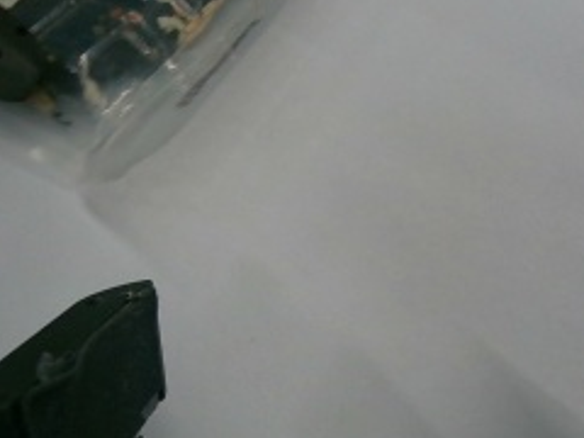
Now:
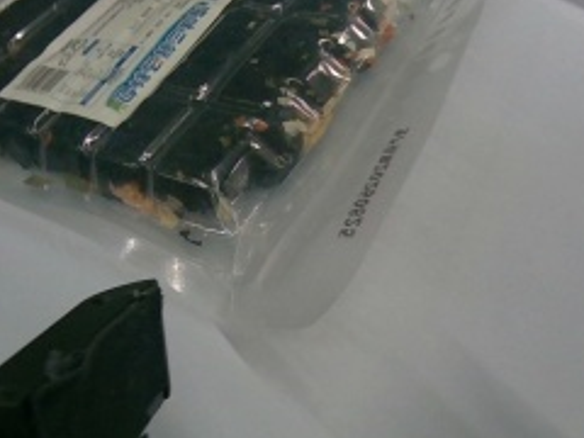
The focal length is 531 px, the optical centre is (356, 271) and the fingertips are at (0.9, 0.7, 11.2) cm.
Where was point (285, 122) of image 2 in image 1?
[161, 18]
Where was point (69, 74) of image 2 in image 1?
out of view
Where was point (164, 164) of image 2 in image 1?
[39, 49]
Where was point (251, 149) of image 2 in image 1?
[122, 38]
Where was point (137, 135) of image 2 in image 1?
[17, 23]
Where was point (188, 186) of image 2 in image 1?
[60, 70]
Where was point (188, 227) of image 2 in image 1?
[60, 109]
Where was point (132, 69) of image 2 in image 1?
out of view
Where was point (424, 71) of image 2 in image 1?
out of view
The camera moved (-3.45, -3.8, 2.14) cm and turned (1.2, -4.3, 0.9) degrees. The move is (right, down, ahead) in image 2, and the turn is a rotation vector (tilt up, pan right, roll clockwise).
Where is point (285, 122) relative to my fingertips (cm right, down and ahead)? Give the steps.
Same point in image 1: (161, 18)
Lens distortion: small
Corrected for the turn = (161, 18) rotated by (-1.2, 4.3, -0.9) degrees = (203, 40)
Disparity in x = 203 - 285 = -82 px
Pixels from centre = 203 - 356 = -153 px
Depth = (focal length · move right - pixels from centre · move ahead) / disparity = (531 · (-3.45) - (-153) · 2.14) / (-82) = (-1831.95 - (-327.42)) / (-82) = -1504.53 / (-82) = 18.3 cm
Right of the camera = (x - centre x) · depth / focal length = (285 - 356) · 18.3 / 531 = -2.4 cm
Down from the camera = (y - centre y) · depth / focal length = (122 - 271) · 18.3 / 531 = -5.1 cm
From the fingertips = (right, down, depth) - fingertips = (-2.4, -5.1, 18.3) - (0.9, 0.7, 11.2) = (-3.3, -5.8, 7.1) cm
Is that point where the fingertips would close? no
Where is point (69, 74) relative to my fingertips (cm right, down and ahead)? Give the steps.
Same point in image 1: out of view, so can't triangulate
Depth by eye ≈ 20.0 cm
Right of the camera = (x - centre x) · depth / focal length = (69 - 356) · 20.0 / 531 = -10.8 cm
Down from the camera = (y - centre y) · depth / focal length = (74 - 271) · 20.0 / 531 = -7.4 cm
From the fingertips = (right, down, depth) - fingertips = (-10.8, -7.4, 20.0) - (0.9, 0.7, 11.2) = (-11.7, -8.1, 8.8) cm
Is that point where the fingertips would close? no
